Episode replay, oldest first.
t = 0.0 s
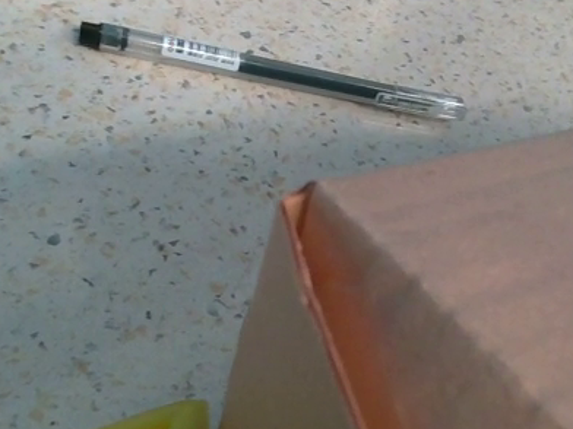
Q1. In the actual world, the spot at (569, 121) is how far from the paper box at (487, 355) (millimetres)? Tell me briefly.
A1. approx 242mm

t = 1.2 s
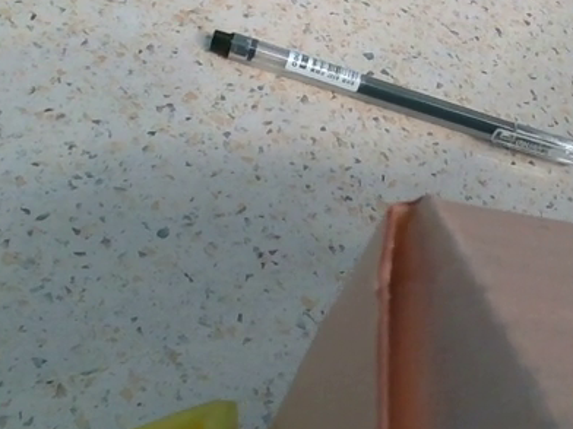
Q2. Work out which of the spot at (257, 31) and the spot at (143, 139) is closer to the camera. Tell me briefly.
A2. Looks like the spot at (143, 139).

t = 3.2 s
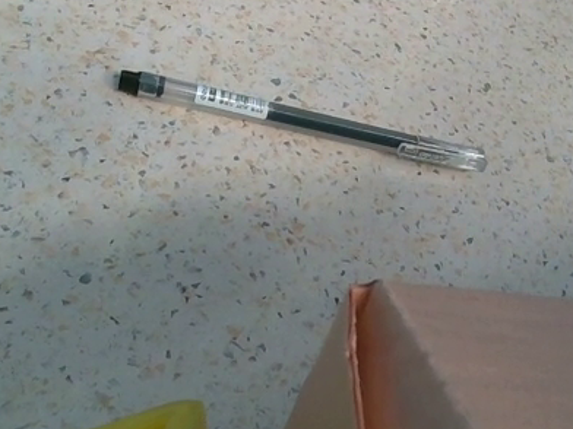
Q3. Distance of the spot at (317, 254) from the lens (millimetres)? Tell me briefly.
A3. Estimated at 189mm.

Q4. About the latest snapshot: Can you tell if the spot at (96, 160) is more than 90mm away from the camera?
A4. Yes.

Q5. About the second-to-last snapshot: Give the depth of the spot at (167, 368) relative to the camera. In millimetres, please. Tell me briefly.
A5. About 139mm.

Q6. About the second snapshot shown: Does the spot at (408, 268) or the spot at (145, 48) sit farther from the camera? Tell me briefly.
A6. It would be the spot at (145, 48).

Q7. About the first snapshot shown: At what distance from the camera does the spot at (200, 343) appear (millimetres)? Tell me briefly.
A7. Depth: 145mm.

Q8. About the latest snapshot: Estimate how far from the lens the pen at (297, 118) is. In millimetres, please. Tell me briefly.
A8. The camera is 209mm from the pen at (297, 118).

